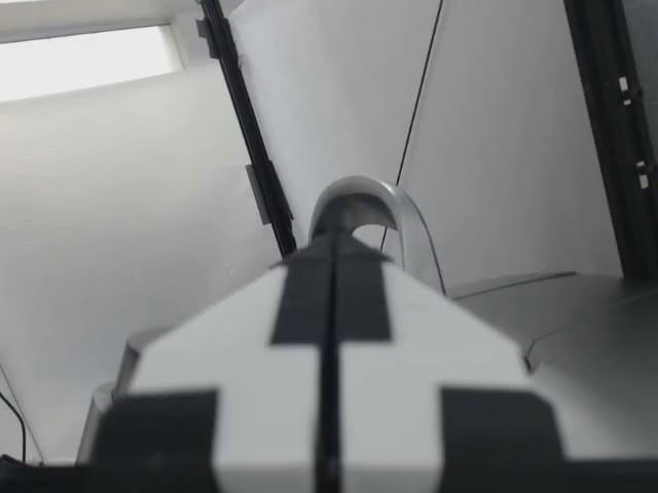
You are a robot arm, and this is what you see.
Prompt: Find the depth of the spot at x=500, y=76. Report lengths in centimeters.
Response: 41.9 cm

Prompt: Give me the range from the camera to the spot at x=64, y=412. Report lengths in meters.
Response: 0.873 m

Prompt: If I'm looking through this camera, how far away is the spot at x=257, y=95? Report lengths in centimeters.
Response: 77.4 cm

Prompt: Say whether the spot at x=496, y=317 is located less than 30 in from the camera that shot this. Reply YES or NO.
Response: YES

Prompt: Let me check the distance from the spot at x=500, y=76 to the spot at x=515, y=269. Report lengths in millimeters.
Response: 136 mm

